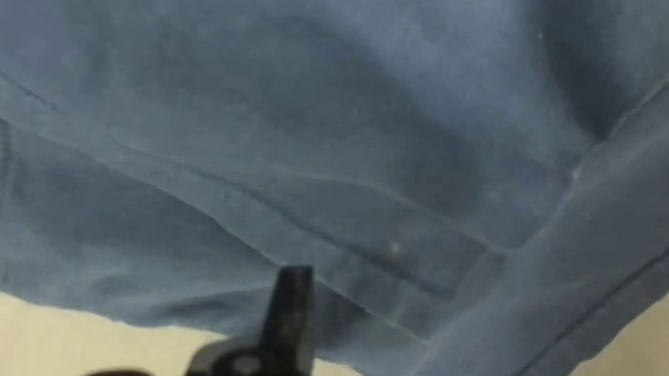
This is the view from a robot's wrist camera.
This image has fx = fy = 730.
camera-to-point at (506, 27) distance ... 21 cm.
the point at (626, 314) camera range ... 25 cm.
depth at the point at (52, 53) ... 21 cm.
nearest to cam (the point at (520, 270)|the point at (231, 34)) ... The point at (231, 34).
distance camera to the point at (611, 256) ... 24 cm.
distance camera to the point at (385, 316) ... 24 cm.
